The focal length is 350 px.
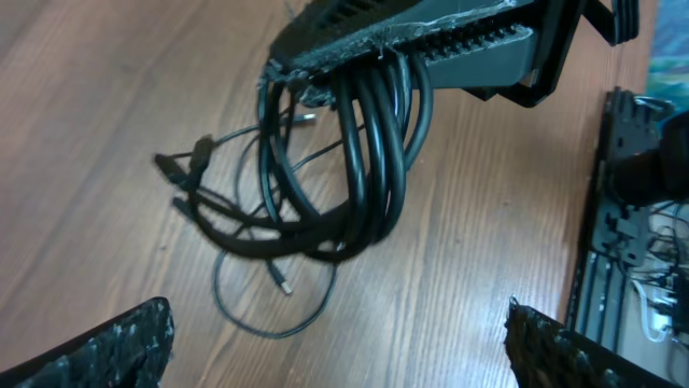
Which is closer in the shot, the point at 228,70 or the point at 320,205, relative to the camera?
the point at 320,205

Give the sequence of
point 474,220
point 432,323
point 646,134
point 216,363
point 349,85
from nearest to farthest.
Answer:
1. point 349,85
2. point 216,363
3. point 432,323
4. point 474,220
5. point 646,134

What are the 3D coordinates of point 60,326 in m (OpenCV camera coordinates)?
(-0.288, 0.133, 0.351)

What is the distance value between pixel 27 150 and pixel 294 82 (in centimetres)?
44.8

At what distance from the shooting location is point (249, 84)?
444 mm

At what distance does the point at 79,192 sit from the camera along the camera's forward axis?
1.265 ft

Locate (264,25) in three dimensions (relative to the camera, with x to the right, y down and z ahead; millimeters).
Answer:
(-110, -227, 469)

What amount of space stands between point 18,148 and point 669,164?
695 millimetres

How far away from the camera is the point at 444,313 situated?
402mm

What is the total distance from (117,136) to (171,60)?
0.116 meters

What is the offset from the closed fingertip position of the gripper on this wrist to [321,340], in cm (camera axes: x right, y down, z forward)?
(-2.6, 12.4, 28.3)

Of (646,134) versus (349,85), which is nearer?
(349,85)

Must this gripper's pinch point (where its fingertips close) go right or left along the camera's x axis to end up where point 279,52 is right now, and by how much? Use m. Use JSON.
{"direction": "left", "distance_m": 0.018}

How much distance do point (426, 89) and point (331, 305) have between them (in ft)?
1.062

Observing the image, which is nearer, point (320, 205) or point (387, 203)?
point (387, 203)

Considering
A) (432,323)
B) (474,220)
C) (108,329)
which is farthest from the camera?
(474,220)

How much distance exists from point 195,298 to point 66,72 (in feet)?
1.036

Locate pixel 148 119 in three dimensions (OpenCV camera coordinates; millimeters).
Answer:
(-237, -90, 416)

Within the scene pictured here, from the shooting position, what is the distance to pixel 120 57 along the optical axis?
43.2 centimetres

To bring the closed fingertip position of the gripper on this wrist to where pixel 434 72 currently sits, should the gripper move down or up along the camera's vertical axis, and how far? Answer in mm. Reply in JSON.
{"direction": "up", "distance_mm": 73}

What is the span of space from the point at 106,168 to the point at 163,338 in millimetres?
386

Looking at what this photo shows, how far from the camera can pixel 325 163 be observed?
0.430m

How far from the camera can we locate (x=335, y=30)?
9.9 centimetres

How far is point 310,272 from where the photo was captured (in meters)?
0.395

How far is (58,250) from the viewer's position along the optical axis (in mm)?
368

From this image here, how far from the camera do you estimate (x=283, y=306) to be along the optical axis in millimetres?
382

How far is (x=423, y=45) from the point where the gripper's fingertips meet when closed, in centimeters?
8.4
